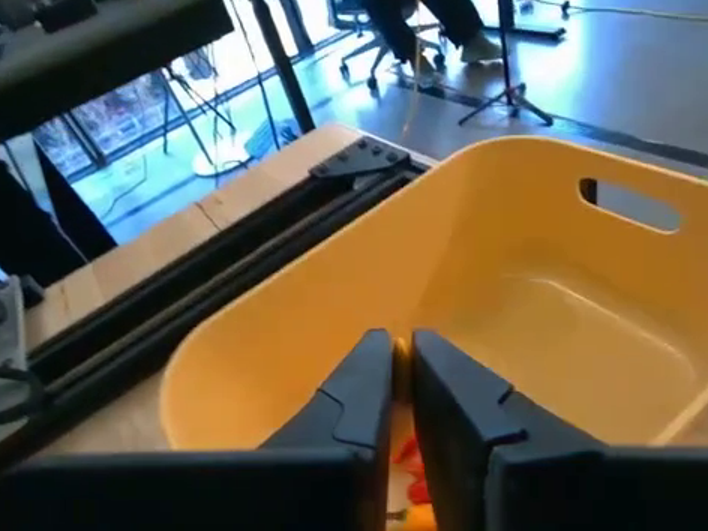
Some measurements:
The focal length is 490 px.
- How far back from the lens is the spot at pixel (540, 33)?
- 105.2 inches.
- The yellow-orange basket at (623, 326): how much farther than the spot at pixel (407, 363)?
- 4.9 inches.
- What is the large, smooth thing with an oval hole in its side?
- A plastic basket or bin
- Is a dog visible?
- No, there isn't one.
- Compute the depth of the spot at pixel (269, 252) in camera coordinates.
- 13.3 inches.
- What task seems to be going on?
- Picking up or placing small colorful items
